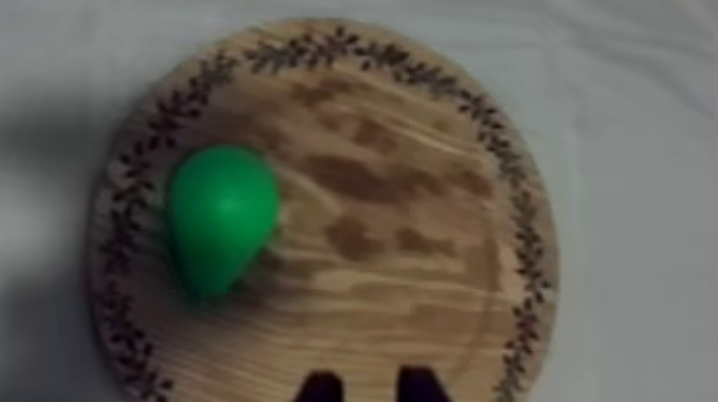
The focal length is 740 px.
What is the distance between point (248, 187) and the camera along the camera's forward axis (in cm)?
38.3

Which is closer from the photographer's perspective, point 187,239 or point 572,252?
point 187,239

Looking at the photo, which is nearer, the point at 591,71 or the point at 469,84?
the point at 469,84

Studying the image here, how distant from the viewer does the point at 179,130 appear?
42.3 cm

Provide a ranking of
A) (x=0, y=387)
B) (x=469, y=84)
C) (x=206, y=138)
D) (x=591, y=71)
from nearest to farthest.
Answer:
(x=0, y=387) < (x=206, y=138) < (x=469, y=84) < (x=591, y=71)

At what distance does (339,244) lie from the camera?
1.490 feet

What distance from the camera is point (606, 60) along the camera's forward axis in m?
0.55

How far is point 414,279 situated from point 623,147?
0.678ft

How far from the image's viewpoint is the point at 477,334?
18.67 inches

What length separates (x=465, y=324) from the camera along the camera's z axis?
1.556ft

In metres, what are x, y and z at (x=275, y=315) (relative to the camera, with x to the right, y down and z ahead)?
(-0.050, 0.067, 0.433)

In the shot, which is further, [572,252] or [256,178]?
[572,252]

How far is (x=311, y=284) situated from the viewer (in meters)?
0.44

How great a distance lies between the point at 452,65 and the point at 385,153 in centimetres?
7.8

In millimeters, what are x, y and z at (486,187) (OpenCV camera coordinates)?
(85, -9, 491)

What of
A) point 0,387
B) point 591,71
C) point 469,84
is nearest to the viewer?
point 0,387

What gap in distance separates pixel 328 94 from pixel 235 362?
175 mm

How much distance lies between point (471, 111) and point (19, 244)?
300mm

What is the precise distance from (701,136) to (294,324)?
0.38 metres

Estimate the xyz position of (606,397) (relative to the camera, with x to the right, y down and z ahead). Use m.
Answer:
(0.181, 0.144, 0.509)

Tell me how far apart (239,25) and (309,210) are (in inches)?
4.87

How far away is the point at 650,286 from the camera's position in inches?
21.15

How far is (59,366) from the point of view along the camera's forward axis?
38.5cm
